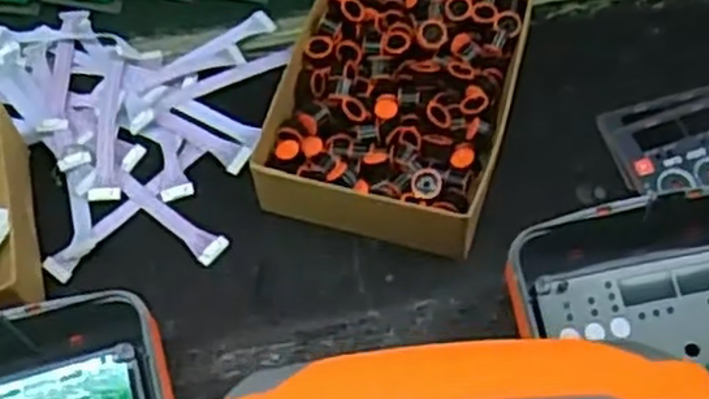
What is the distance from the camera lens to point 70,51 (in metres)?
0.80

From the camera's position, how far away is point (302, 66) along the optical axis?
715 millimetres

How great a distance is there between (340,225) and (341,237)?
33mm

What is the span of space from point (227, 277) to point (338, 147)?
135 millimetres

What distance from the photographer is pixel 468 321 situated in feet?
2.11

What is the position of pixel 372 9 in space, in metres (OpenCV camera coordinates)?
(0.015, -0.161, 0.738)

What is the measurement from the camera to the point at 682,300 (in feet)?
1.96

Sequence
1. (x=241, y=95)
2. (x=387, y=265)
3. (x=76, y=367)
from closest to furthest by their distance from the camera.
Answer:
(x=76, y=367), (x=387, y=265), (x=241, y=95)

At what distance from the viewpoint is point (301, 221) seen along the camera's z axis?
68.2 centimetres

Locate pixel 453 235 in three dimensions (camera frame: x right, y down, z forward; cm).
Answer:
(7.1, 2.6, 63.0)

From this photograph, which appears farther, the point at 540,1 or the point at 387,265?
the point at 540,1

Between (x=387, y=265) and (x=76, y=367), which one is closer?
(x=76, y=367)

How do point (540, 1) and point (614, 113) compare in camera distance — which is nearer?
point (614, 113)

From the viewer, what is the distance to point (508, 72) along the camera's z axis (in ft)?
2.31

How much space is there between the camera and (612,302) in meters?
0.59

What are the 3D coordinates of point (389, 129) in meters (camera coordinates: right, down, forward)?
(0.028, -0.056, 0.698)

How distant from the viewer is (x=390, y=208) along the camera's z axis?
63.8cm

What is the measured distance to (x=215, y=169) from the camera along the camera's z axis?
72.0 centimetres

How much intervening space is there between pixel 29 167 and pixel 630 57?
51.5 centimetres

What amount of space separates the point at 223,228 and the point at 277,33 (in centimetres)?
20.2

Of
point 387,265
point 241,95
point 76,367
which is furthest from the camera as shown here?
point 241,95

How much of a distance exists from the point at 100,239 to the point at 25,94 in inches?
6.34

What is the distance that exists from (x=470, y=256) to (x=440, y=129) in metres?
0.10
